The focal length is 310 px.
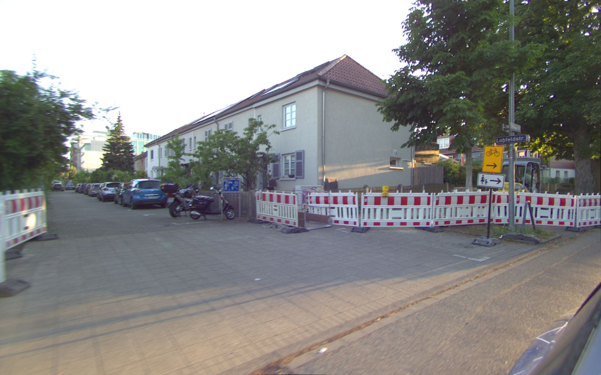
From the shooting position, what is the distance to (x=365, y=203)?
9.09m

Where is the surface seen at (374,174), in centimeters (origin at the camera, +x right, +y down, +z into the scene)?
(437, -49, 1745)

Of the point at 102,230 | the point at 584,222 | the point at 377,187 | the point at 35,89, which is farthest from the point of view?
the point at 377,187

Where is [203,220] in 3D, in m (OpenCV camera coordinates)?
(-3.34, 1.26, 11.19)

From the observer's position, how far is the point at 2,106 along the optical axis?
6.21 m

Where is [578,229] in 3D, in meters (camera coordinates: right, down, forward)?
(8.84, 1.38, 9.74)

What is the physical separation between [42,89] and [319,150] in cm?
1036

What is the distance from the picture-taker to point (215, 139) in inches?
522

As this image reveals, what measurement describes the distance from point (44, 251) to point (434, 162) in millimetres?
22070

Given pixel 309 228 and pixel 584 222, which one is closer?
pixel 309 228

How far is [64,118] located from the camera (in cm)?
773

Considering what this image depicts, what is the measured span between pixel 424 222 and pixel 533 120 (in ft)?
51.0

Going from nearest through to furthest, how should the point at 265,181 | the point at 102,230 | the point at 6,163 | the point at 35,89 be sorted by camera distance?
the point at 6,163, the point at 35,89, the point at 102,230, the point at 265,181

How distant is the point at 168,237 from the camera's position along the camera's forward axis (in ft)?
25.8

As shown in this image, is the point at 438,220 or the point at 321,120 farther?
the point at 321,120

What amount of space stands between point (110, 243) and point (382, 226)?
719 cm

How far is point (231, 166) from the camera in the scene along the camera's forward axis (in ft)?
44.1

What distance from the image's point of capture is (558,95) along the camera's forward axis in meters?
15.8

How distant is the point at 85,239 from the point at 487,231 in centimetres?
1045

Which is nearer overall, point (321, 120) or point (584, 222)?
point (584, 222)

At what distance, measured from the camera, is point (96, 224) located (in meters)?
10.2

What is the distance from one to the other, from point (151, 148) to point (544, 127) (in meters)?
39.2

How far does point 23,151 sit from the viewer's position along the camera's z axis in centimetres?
640
